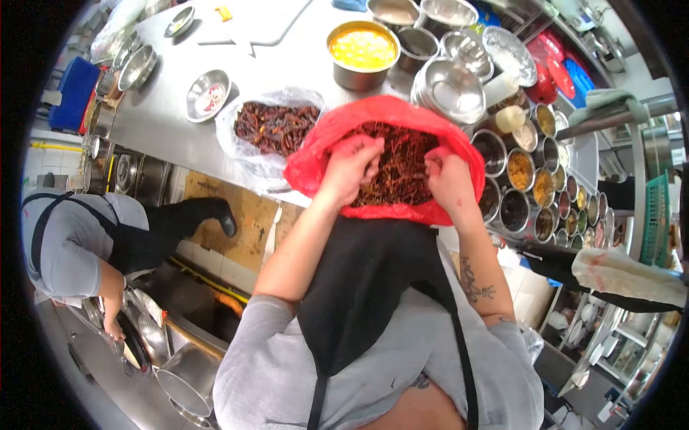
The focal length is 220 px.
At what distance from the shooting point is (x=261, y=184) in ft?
1.482

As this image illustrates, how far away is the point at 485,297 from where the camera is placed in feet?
1.044

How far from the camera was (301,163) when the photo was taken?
0.319 metres

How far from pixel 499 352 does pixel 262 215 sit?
1342mm

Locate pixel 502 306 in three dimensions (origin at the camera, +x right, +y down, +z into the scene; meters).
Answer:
(0.252, 0.167, 0.307)

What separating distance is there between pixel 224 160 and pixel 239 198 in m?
0.842

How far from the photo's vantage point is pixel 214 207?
4.009ft

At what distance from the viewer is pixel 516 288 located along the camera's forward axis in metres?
1.516

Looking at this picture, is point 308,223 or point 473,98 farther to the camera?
point 473,98

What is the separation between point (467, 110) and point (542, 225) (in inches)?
15.76

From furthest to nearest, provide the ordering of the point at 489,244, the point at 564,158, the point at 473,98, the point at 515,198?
the point at 564,158
the point at 515,198
the point at 473,98
the point at 489,244

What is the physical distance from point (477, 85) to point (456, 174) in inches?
11.36

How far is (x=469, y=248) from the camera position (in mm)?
333

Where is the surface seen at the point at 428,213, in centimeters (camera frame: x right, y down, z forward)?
(13.3, 0.2, 41.7)

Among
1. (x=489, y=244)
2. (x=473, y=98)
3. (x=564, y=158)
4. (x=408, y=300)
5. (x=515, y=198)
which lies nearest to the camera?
(x=408, y=300)

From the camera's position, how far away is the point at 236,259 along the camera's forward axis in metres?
1.288

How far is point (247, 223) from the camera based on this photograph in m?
1.295

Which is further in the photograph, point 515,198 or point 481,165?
point 515,198

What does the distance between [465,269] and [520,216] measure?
0.299m

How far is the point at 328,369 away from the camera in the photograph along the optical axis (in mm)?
166

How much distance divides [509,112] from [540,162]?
214 mm

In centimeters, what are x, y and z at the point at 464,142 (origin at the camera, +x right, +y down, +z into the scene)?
(16.8, -11.3, 31.9)

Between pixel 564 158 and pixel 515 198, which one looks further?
pixel 564 158
